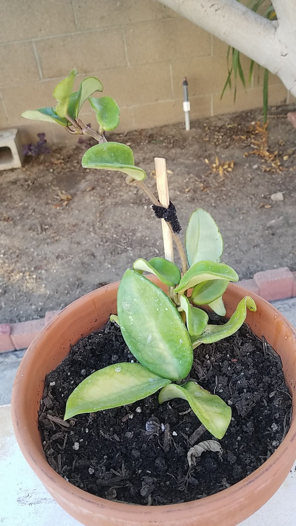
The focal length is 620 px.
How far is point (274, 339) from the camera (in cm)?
119.4
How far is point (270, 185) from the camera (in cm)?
248.4
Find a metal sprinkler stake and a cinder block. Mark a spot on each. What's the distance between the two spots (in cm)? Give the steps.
Metal sprinkler stake: pixel (186, 105), depth ≈ 284.9 cm
Cinder block: pixel (79, 52), depth ≈ 278.7 cm
Offset in the image plane ≈ 53.4 cm
Depth offset = 284.9 − 278.7 = 6.2 cm
Distance = √(offset in the image plane² + depth offset²) = √(53.4² + 6.2²) = 53.8 cm
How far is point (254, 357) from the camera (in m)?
1.203
